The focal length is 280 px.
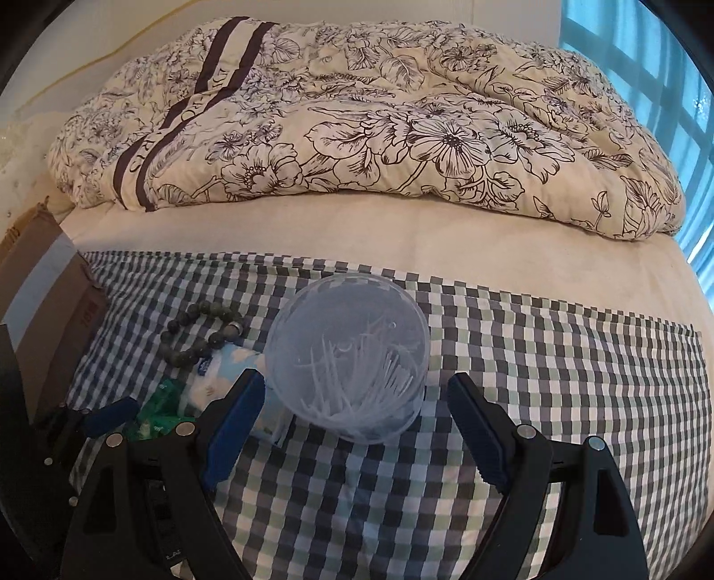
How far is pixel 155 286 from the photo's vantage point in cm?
22.7

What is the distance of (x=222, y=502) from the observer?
0.397ft

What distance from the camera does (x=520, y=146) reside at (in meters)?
0.235

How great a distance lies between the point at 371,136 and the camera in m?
0.251

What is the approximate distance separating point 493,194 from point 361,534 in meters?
0.309

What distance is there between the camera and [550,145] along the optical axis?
224mm

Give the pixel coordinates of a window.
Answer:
[660,58]

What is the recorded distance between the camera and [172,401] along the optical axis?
0.145 m

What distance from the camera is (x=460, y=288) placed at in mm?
199

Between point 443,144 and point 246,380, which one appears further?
point 443,144

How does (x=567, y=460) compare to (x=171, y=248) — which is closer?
(x=567, y=460)

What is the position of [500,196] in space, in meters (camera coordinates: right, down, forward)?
(0.151, -0.108, 0.246)

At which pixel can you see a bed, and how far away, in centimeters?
[401,241], 24.9 centimeters

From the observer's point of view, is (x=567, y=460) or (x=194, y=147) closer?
(x=567, y=460)

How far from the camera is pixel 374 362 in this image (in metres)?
0.094

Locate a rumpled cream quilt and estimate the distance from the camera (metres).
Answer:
(357, 125), 0.257 metres

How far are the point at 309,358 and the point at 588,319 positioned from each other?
0.229m

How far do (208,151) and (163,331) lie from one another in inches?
9.87

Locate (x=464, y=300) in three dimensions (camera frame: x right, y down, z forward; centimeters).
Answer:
(7.9, 0.1, 19.2)

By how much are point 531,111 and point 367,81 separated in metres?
0.297

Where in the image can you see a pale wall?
[89,26]
